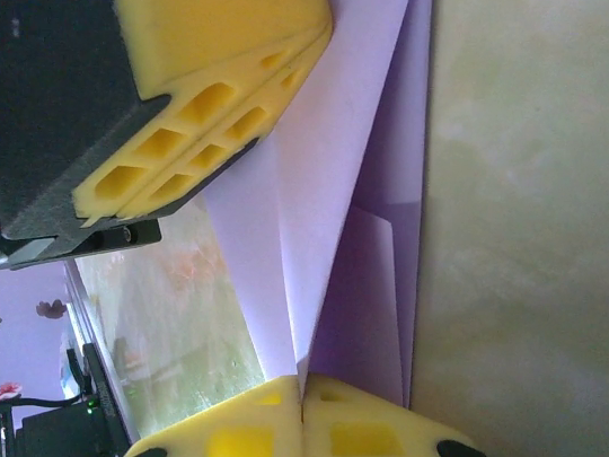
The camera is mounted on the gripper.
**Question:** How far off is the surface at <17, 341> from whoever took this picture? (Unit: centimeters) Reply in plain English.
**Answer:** The z-distance from the camera to the surface at <17, 341> is 61.7 centimeters.

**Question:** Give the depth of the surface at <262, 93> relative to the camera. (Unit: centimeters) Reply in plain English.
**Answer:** The scene depth at the surface at <262, 93> is 8.7 centimeters.

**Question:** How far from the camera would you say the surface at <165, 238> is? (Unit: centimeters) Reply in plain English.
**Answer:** The distance from the camera to the surface at <165, 238> is 19.9 centimeters.

